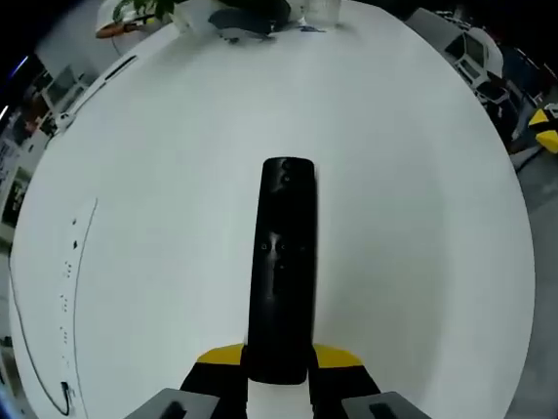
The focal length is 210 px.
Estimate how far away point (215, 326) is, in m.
0.138
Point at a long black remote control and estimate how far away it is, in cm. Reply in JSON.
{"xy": [278, 348], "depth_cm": 11.4}
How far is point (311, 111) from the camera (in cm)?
18.1
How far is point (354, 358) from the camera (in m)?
0.088
